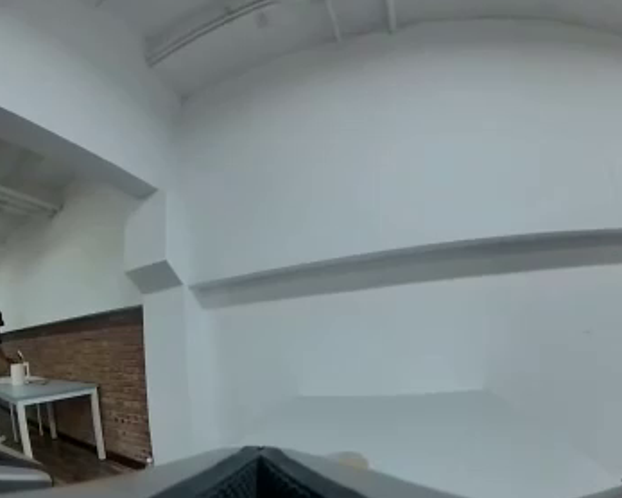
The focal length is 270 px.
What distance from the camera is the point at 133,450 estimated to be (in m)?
1.67

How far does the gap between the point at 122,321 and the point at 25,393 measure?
1151 mm

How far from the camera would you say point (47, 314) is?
231.5 cm

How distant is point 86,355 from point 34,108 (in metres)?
2.44

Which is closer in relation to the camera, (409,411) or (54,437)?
(409,411)

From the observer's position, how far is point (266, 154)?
1.83 metres

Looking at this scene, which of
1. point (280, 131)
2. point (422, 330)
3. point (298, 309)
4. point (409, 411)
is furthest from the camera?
point (280, 131)

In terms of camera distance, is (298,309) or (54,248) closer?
(298,309)

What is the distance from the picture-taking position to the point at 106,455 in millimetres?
1714

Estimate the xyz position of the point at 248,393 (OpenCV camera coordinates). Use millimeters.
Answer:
(-390, 934, 1564)

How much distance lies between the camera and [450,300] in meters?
1.43

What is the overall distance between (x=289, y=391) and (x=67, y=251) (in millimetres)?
2994

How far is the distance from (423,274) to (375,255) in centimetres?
29.3

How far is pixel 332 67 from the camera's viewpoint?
1.90 metres

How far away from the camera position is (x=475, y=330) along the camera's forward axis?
1.35 m

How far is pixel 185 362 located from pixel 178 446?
624mm

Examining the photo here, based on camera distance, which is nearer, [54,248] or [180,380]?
[180,380]

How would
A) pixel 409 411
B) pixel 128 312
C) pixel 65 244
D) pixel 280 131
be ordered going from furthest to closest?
pixel 65 244 → pixel 128 312 → pixel 280 131 → pixel 409 411

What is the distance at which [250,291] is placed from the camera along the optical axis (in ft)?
5.75

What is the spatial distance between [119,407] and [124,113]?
250.3cm

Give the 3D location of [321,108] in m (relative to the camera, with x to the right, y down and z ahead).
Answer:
(0.093, -0.938, 1.814)

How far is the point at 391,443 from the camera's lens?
2.433 ft

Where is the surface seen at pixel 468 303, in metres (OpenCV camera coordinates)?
(0.861, 0.258, 1.402)
